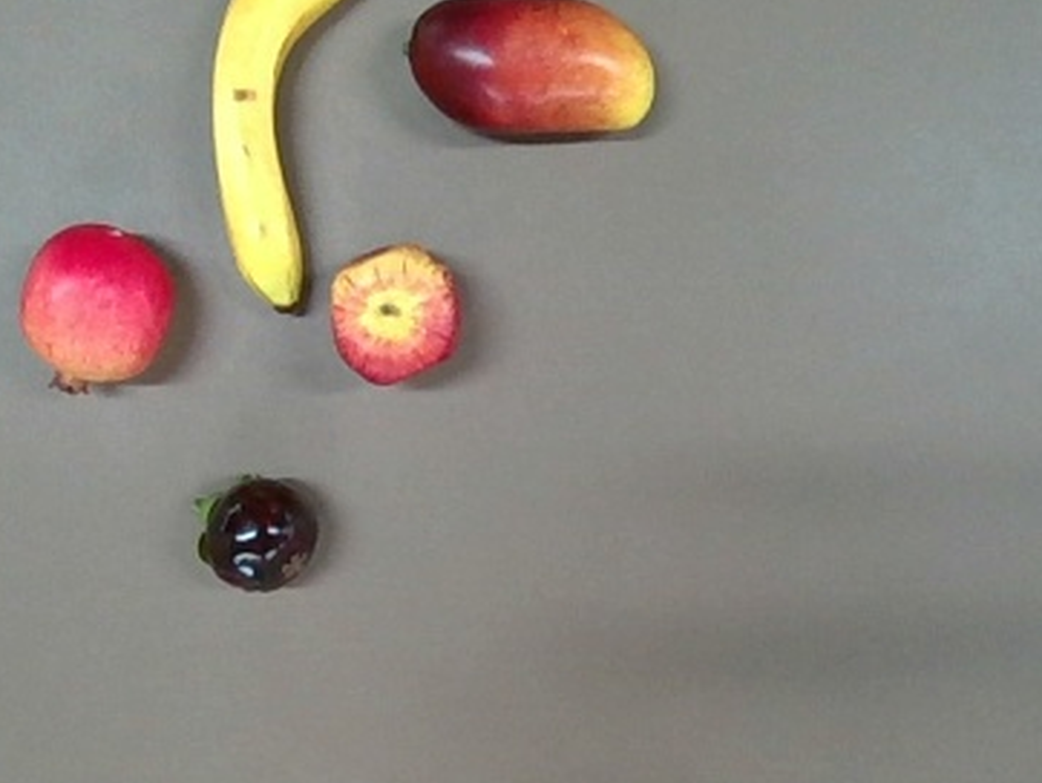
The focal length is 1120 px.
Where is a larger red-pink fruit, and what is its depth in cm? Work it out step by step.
Pixel: (99, 309)
Endpoints: (69, 388), (122, 230)
Span in pixels = sqrt((122 - 69)^2 + (388 - 230)^2) = 167 px
Physical span: about 8.4 cm
Distance = focal length * physical span / span in pixels = 1120 * 8.4 / 167 = 56.3 cm
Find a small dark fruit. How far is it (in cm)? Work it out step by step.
Pixel: (257, 536)
Endpoints: (200, 535), (318, 535)
Span in pixels = 318 - 200 = 118 px
Physical span: about 6.2 cm
Distance = focal length * physical span / span in pixels = 1120 * 6.2 / 118 = 58.8 cm
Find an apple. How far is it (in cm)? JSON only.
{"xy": [392, 315], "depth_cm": 54.7}
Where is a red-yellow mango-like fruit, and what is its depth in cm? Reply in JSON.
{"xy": [533, 64], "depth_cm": 53.3}
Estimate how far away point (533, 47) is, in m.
0.530
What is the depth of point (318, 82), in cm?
58.8
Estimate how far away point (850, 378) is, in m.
0.613
